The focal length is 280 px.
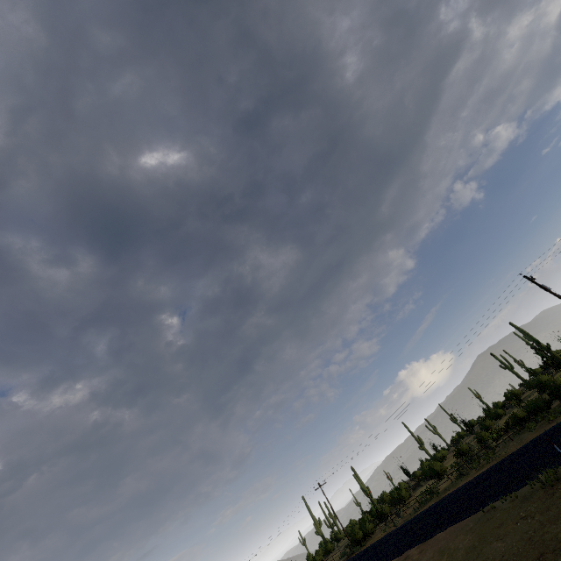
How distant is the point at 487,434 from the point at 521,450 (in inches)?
599

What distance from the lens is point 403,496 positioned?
38938 mm

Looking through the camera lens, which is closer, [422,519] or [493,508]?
[493,508]

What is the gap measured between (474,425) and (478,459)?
47648 mm

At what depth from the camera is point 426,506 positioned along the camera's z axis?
2717cm

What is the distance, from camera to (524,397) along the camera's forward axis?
148 ft

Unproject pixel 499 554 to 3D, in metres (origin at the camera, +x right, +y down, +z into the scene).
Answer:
(8.13, 10.19, 10.43)

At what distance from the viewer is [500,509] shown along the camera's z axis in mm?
13508

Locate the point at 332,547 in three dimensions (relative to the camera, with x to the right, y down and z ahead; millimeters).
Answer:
(9959, 50968, 53562)

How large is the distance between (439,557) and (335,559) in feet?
128

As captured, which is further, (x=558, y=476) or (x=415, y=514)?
(x=415, y=514)

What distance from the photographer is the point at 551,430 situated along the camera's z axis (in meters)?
18.5

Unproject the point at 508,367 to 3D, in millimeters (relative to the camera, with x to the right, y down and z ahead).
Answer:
(42967, 16412, 52781)

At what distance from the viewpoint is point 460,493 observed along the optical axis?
2161 centimetres

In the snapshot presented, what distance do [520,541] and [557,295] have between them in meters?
20.6

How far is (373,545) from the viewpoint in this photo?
2905 cm

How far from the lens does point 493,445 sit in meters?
27.1

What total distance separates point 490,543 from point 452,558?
2.52m

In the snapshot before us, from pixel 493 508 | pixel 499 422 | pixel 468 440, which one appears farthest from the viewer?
pixel 468 440

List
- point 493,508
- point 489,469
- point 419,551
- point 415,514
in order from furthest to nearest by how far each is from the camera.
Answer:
point 415,514
point 489,469
point 419,551
point 493,508

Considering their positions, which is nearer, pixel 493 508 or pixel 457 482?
pixel 493 508

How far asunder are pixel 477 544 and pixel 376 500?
84067 millimetres

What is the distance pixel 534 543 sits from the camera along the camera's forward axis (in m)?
9.47
